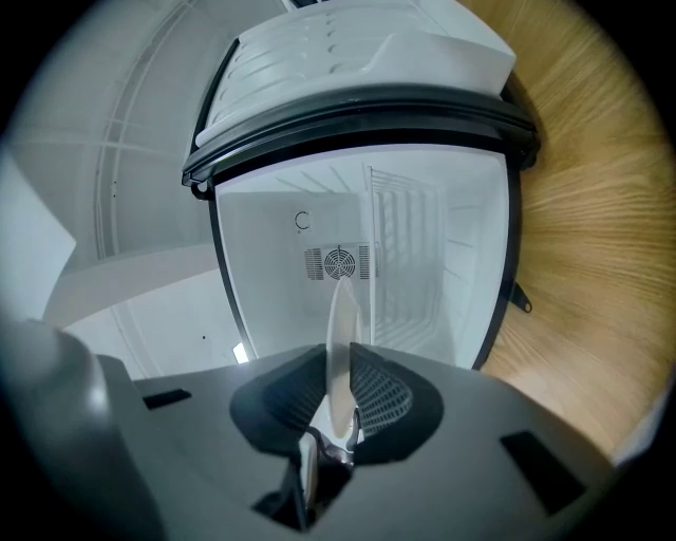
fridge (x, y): (x=423, y=243)
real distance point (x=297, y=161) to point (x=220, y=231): 7 inches
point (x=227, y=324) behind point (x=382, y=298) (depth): 80 inches
